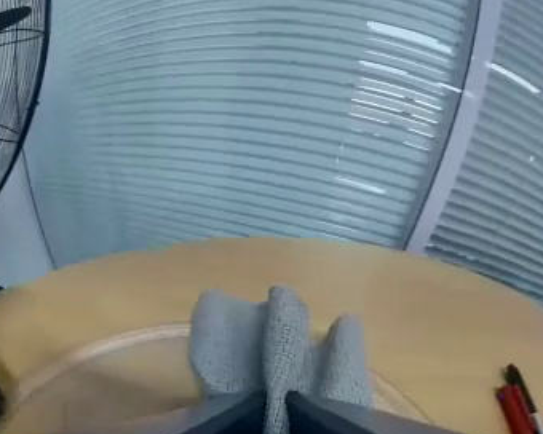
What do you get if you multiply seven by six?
Seven times six is 42.
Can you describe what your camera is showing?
A grey knitted cloth is bunched up near dark gripper jaws over a light wooden table, with pens at the right, part of a fan at the upper left and glass panels with blinds behind.
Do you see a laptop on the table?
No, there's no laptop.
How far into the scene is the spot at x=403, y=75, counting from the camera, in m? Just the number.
0.329
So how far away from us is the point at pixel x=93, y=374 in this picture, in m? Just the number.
0.094
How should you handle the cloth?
Pinch a fold gently and lift slowly.
